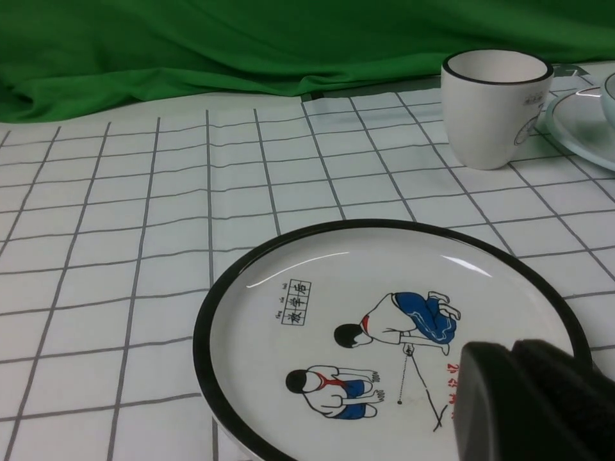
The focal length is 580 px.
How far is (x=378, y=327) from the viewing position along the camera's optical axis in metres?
0.314

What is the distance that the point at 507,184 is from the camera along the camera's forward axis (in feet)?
1.463

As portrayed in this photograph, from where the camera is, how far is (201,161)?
49.1 centimetres

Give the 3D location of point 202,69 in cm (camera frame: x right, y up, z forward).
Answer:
(-11.2, 17.1, 61.1)

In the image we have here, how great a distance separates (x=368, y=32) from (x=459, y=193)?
0.246 meters

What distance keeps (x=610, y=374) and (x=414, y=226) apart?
0.132 meters

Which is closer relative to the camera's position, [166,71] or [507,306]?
[507,306]

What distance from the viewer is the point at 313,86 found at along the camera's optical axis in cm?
60.7

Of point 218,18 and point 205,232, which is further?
point 218,18

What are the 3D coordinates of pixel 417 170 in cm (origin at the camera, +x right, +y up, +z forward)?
(8.8, 4.8, 46.8)

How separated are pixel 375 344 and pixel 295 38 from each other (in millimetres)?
397

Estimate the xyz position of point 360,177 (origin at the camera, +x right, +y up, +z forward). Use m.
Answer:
(0.042, 0.042, 0.460)

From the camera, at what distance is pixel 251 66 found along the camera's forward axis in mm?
605

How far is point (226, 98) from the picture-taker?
60.5 centimetres

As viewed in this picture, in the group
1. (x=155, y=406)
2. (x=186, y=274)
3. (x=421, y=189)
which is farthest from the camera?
(x=421, y=189)

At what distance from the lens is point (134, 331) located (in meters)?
0.322

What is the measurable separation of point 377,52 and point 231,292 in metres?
0.386

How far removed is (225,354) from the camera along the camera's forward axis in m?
0.294

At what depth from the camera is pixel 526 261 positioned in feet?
1.209

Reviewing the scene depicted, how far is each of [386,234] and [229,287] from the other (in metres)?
0.106

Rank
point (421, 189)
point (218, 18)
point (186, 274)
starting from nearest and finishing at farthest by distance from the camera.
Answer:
point (186, 274) < point (421, 189) < point (218, 18)

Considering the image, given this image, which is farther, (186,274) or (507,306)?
(186,274)

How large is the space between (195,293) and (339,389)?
4.52 inches
